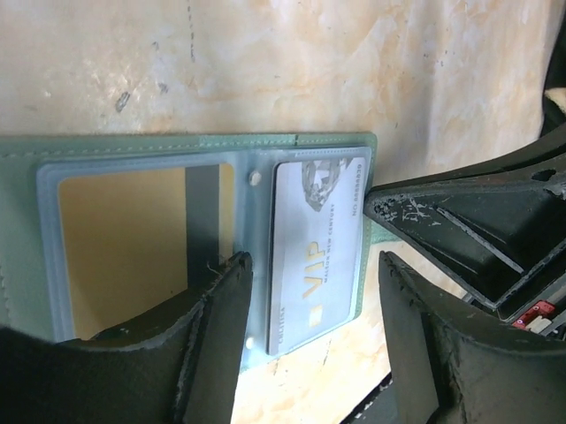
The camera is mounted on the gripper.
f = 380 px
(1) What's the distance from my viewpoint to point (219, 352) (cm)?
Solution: 10.2
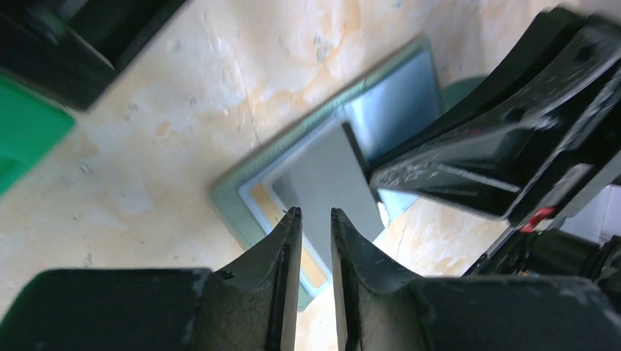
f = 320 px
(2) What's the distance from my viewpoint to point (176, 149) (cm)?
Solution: 13.2
